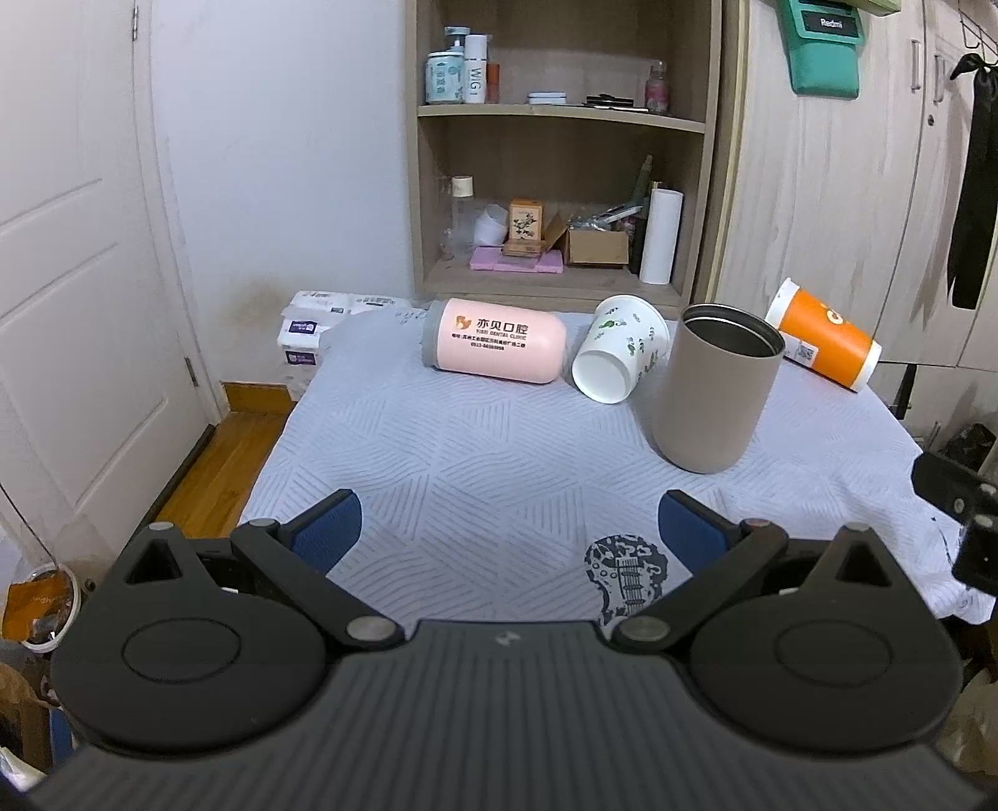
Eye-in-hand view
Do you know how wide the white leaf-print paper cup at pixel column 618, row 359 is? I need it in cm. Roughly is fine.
6cm.
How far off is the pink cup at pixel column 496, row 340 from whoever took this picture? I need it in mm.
372mm.
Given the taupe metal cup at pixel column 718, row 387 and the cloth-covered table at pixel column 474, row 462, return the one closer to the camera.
The taupe metal cup.
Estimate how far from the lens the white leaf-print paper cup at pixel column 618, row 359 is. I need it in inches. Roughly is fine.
14in.
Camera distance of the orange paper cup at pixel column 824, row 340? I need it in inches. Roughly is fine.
16in.
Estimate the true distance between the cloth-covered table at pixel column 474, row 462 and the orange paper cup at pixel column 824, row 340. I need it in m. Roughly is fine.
0.38m.
